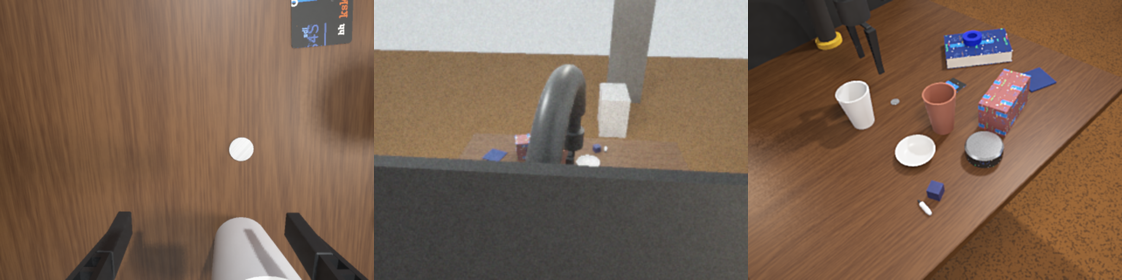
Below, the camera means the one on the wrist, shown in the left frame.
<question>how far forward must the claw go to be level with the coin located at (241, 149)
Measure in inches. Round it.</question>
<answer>About 4 in along the axis.</answer>
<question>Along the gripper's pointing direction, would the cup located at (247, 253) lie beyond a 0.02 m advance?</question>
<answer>Yes.</answer>
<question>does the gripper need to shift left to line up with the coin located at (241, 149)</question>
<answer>No.</answer>
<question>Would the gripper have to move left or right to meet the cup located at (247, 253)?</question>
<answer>Hmm, right.</answer>
